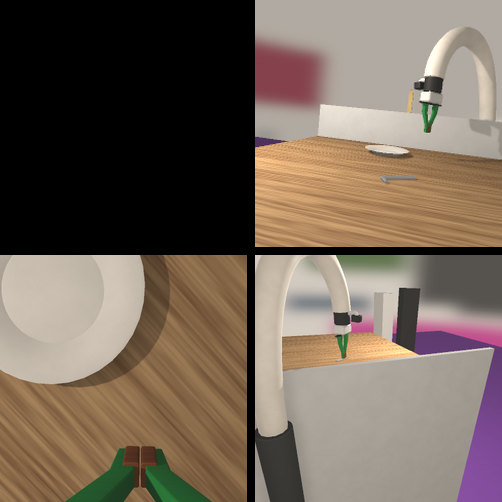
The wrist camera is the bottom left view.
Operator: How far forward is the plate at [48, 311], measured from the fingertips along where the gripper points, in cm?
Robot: 9
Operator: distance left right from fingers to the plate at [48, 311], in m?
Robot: left 0.08
